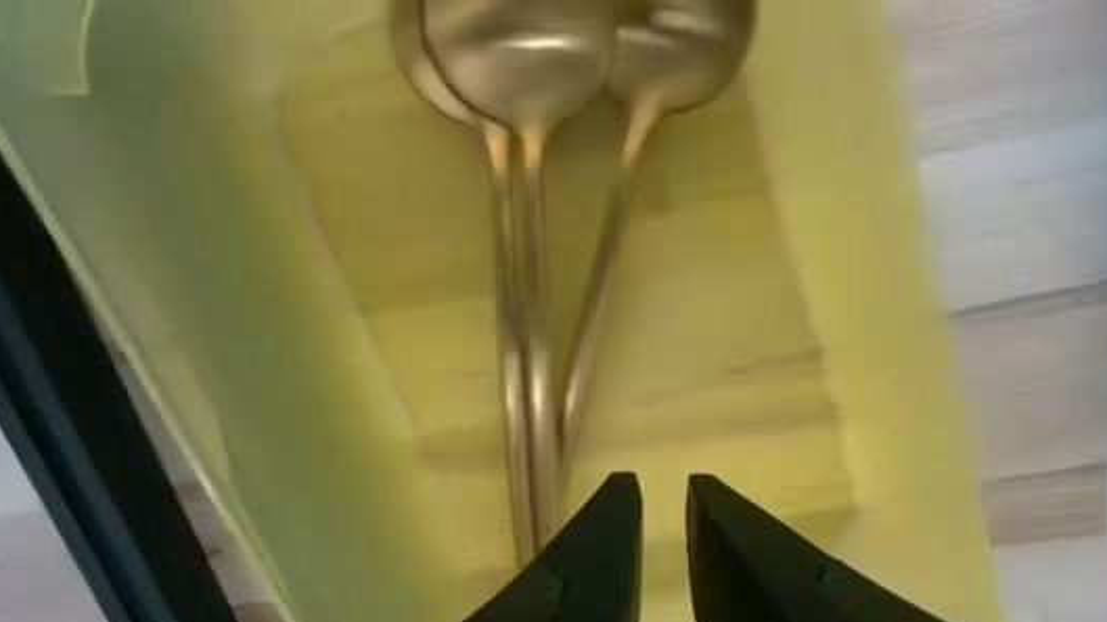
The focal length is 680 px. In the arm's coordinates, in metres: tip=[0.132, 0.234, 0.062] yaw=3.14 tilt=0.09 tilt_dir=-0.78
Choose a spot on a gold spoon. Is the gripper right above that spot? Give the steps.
Gold spoon: pixel (520, 51)
Going straight down, the gripper lands at: (660, 380)
Offset right in the picture ≈ -0.029 m
Offset up in the picture ≈ 0.074 m
Picture right, in the arm's axes = (cos(yaw), sin(yaw)) = (cos(3.14), sin(3.14)) = (-1.000, 0.002)
Picture up, in the arm's axes = (-sin(yaw), cos(yaw)) = (-0.002, -1.000)
Move = offset right * picture right + offset up * picture up = -0.029 * (-1.000, 0.002) + 0.074 * (-0.002, -1.000) = (0.029, -0.074) m
Target = tip + move = (0.132, 0.234) + (0.029, -0.074) = (0.161, 0.160) m
Distance to move = sqrt(0.029^2 + (-0.074)^2) = 0.079 m
Lined up (within 0.02 m)? 0.079 >= 0.02, so no
